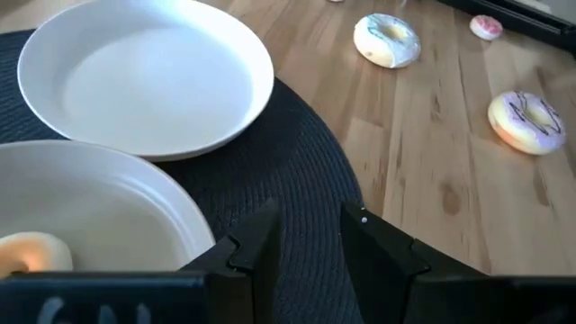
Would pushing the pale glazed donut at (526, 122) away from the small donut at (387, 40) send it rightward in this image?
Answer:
Yes.
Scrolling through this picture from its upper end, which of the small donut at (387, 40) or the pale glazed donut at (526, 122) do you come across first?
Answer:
The small donut.
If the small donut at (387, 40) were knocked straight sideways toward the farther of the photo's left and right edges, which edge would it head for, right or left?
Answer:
Left.
